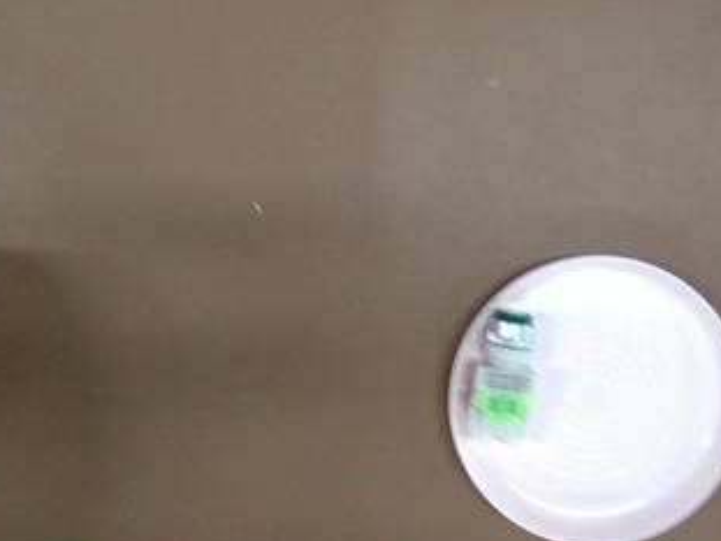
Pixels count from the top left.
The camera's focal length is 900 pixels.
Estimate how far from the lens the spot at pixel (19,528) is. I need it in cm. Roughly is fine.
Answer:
60 cm
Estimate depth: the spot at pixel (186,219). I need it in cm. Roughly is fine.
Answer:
58 cm
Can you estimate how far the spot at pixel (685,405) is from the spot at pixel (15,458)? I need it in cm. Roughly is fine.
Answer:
44 cm
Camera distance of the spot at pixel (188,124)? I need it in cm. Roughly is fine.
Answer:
57 cm
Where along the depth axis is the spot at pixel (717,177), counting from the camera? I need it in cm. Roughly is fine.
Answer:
56 cm
